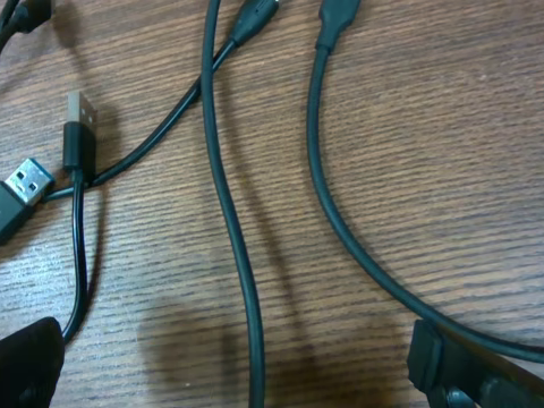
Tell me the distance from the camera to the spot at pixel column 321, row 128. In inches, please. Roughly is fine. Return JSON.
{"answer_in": 5}
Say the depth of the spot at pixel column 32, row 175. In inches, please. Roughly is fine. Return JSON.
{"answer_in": 5}
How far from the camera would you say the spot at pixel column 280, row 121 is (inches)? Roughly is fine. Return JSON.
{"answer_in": 5}
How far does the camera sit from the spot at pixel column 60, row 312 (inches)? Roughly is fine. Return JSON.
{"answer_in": 5}
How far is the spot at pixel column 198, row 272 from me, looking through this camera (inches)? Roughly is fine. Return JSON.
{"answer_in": 5}
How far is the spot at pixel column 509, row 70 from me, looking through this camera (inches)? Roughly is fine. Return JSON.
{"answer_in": 5}
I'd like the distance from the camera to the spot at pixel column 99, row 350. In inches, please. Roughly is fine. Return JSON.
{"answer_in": 5}
